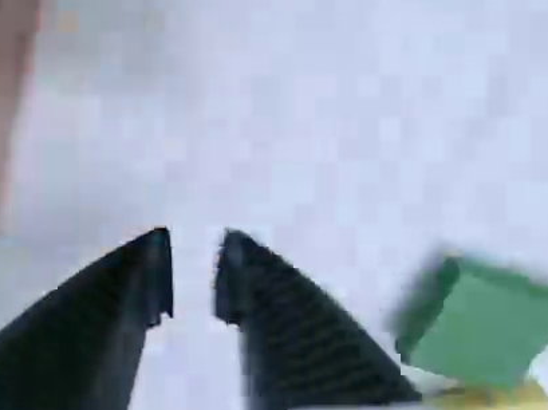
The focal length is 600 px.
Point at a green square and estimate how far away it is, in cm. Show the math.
Position in the image: (488, 320)
Edge pixels: (424, 302), (540, 351)
Apparent size = √((540 - 424)² + (351 - 302)²) = 126 px
Physical size ≈ 3.7 cm
Depth = focal length · physical size / apparent size = 600 · 3.7 / 126 = 17.6 cm
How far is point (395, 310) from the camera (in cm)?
18.1
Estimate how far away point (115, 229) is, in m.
0.17
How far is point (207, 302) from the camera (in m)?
0.18
